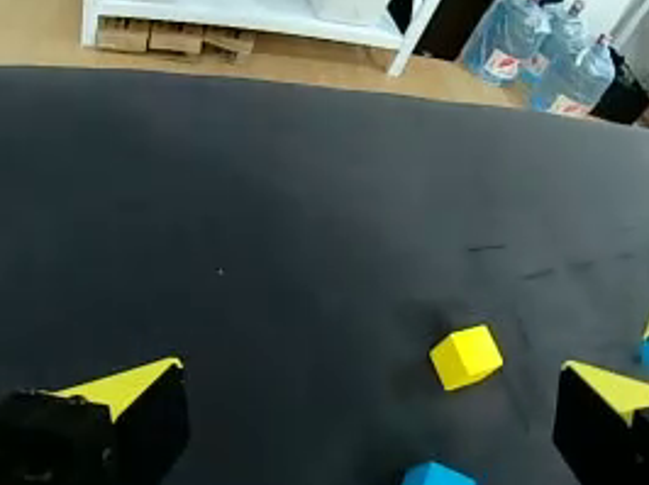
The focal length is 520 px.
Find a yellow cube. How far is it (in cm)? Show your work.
Pixel: (469, 354)
Edges: (436, 371), (493, 343)
Span in the image = sqrt((493 - 436)^2 + (371 - 343)^2) = 64 px
True span: about 4.0 cm
Depth = focal length * true span / span in the image = 520 * 4.0 / 64 = 32.5 cm
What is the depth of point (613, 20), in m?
2.54
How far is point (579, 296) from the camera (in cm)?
42.2
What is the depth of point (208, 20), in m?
1.47
